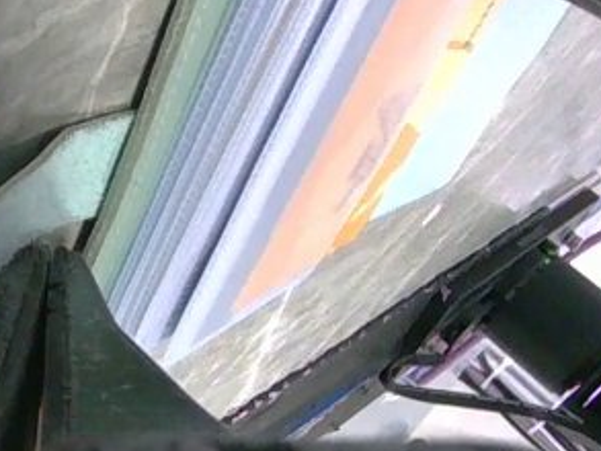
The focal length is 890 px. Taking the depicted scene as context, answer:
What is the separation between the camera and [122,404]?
8.2 cm

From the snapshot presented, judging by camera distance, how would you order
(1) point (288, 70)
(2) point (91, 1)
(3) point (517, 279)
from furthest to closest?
(3) point (517, 279)
(1) point (288, 70)
(2) point (91, 1)

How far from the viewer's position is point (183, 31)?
125 mm

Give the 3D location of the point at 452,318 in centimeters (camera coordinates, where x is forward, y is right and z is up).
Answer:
(50.2, 7.6, -4.8)

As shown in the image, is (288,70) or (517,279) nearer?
(288,70)

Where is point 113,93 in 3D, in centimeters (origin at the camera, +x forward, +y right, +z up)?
(12.9, -2.8, 2.0)

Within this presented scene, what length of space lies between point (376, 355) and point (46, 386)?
37.9 centimetres

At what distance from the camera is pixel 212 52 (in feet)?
0.436

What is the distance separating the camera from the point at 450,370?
1.809 feet

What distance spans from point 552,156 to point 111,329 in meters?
0.374

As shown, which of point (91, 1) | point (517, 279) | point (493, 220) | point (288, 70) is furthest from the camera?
point (517, 279)

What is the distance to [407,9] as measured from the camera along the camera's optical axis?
15.0 centimetres

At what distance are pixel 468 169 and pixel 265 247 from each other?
16.8 cm

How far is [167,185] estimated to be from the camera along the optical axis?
0.481 ft

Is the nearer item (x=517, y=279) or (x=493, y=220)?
(x=493, y=220)

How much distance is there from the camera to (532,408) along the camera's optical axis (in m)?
0.530

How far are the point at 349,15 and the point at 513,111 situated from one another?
0.656 ft

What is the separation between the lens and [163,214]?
151 millimetres

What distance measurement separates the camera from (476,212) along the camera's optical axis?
1.331ft

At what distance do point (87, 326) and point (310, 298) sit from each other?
19.9 centimetres

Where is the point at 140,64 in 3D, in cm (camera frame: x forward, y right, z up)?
(13.0, -2.4, 2.4)

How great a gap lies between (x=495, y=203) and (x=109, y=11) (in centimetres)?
32.6
